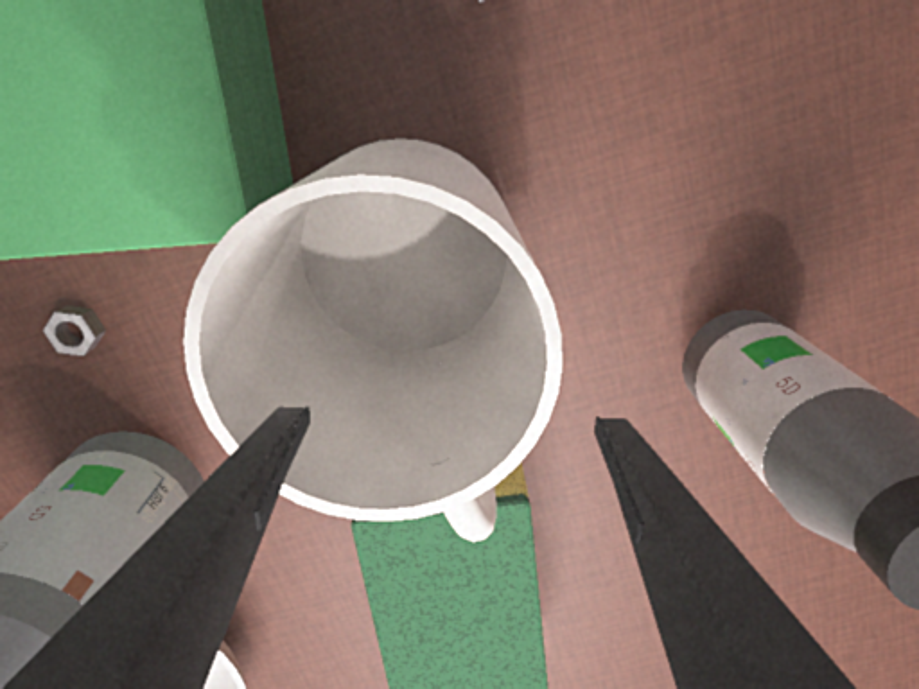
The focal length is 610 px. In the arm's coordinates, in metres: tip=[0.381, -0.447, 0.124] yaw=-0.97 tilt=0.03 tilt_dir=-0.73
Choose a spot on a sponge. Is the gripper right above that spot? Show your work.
Sponge: pixel (456, 598)
Spot straight below the gripper: (450, 294)
Error right in the image ~ 0.006 m
Error up in the image ~ -0.117 m
Image right, in the arm's axes = (cos(yaw), sin(yaw)) = (cos(-0.97), sin(-0.97)) = (0.565, -0.825)
Image up, in the arm's axes = (-sin(yaw), cos(yaw)) = (0.825, 0.565)
Move = error right * image right + error up * image up = 0.006 * (0.565, -0.825) + (-0.117) * (0.825, 0.565) = (-0.093, -0.071) m
Target = tip + move = (0.381, -0.447) + (-0.093, -0.071) = (0.288, -0.518) m
Length of the move = sqrt((-0.093)**2 + (-0.071)**2) = 0.117 m
Lined up (within 0.02 m)? 0.117 >= 0.02, so no
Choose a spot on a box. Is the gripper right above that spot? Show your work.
Box: pixel (133, 122)
Spot straight below the gripper: (450, 294)
Error right in the image ~ -0.082 m
Error up in the image ~ 0.060 m
Image right, in the arm's axes = (cos(yaw), sin(yaw)) = (cos(-0.97), sin(-0.97)) = (0.565, -0.825)
Image up, in the arm's axes = (-sin(yaw), cos(yaw)) = (0.825, 0.565)
Move = error right * image right + error up * image up = -0.082 * (0.565, -0.825) + 0.060 * (0.825, 0.565) = (0.003, 0.102) m
Target = tip + move = (0.381, -0.447) + (0.003, 0.102) = (0.384, -0.345) m
Length of the move = sqrt(0.003**2 + 0.102**2) = 0.102 m
Lined up (within 0.02 m)? 0.102 >= 0.02, so no
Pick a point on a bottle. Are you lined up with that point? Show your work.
Bottle: pixel (815, 438)
Spot straight below the gripper: (450, 294)
Error right in the image ~ 0.100 m
Error up in the image ~ -0.014 m
Image right, in the arm's axes = (cos(yaw), sin(yaw)) = (cos(-0.97), sin(-0.97)) = (0.565, -0.825)
Image up, in the arm's axes = (-sin(yaw), cos(yaw)) = (0.825, 0.565)
Move = error right * image right + error up * image up = 0.100 * (0.565, -0.825) + (-0.014) * (0.825, 0.565) = (0.045, -0.090) m
Target = tip + move = (0.381, -0.447) + (0.045, -0.090) = (0.426, -0.537) m
Length of the move = sqrt(0.045**2 + (-0.090)**2) = 0.101 m
Lined up (within 0.02 m)? 0.101 >= 0.02, so no
